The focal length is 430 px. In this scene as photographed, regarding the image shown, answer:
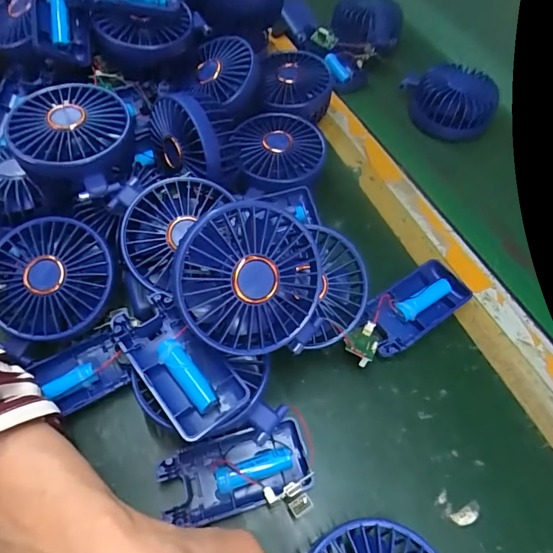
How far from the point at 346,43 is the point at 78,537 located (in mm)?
549

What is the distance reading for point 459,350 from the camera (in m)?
0.332

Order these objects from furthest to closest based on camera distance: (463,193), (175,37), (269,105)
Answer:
(463,193)
(269,105)
(175,37)

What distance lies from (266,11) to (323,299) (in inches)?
12.18

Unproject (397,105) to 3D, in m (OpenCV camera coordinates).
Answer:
(0.139, -0.196, 0.491)

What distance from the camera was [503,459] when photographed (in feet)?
0.957

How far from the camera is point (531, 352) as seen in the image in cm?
33.1

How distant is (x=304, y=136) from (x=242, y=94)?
0.066m

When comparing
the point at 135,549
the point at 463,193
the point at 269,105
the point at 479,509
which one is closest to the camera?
the point at 135,549

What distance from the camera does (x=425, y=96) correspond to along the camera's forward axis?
0.463 metres

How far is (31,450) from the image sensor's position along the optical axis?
0.704ft

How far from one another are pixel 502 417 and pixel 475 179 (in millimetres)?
276

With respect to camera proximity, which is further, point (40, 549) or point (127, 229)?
point (127, 229)

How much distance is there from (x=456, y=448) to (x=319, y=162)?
9.88 inches

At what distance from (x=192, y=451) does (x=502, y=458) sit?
20.9cm

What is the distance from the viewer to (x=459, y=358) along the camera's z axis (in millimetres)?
329

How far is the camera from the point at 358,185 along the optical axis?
0.415m

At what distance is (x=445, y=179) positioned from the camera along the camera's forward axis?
1.563ft

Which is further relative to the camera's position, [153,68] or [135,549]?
[153,68]

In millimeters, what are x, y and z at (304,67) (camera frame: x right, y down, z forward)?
(29, -216, 444)

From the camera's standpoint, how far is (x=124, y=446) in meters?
0.288

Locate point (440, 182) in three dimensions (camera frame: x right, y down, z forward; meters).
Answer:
(0.183, -0.105, 0.479)
